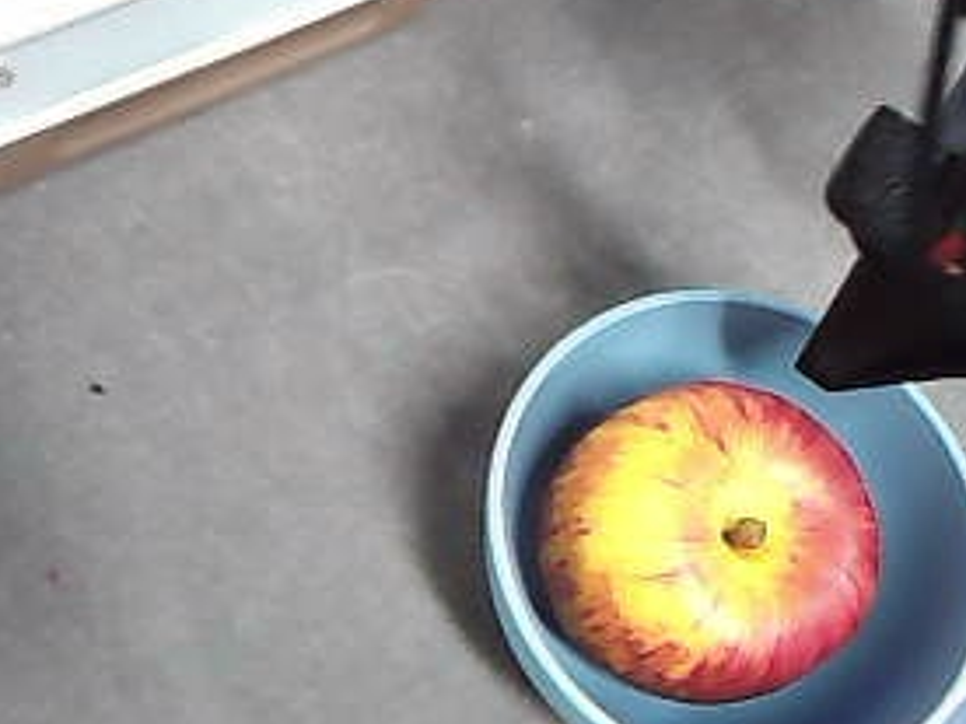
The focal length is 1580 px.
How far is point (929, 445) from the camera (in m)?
0.382
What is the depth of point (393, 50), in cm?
44.8
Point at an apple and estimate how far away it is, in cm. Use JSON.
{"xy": [712, 533], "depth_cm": 34.8}
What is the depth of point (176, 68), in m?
0.381
